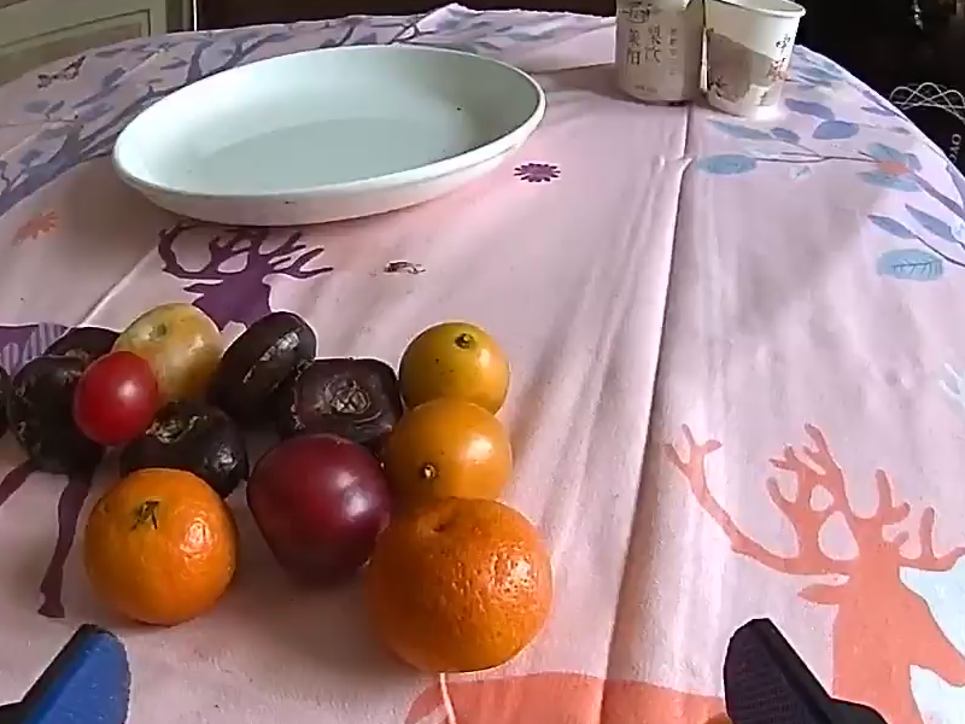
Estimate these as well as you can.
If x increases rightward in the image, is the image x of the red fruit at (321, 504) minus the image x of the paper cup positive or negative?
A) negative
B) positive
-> A
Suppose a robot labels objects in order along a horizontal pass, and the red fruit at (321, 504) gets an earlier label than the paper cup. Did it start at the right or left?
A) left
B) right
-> A
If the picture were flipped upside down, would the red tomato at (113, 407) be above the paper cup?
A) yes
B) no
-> A
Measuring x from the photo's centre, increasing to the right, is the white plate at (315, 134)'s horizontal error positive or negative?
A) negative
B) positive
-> A
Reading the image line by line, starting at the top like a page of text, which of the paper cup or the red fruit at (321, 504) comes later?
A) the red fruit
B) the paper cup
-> A
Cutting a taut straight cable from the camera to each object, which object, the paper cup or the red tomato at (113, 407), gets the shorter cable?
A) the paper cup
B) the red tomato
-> B
